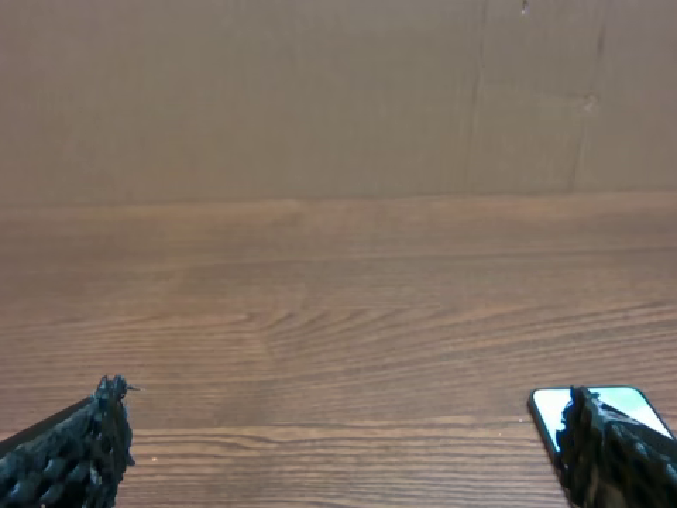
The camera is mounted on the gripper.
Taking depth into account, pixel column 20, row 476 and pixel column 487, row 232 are 20.3in apart.
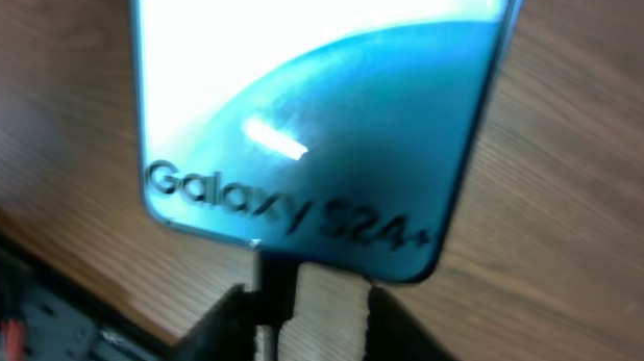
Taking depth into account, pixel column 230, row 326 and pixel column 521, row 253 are 9.8in apart.
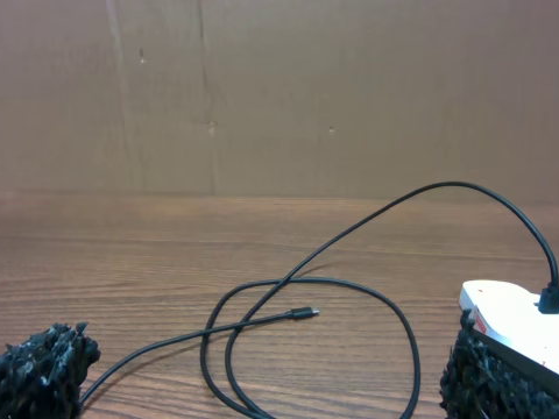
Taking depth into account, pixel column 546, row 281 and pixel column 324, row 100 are 14.4in apart.
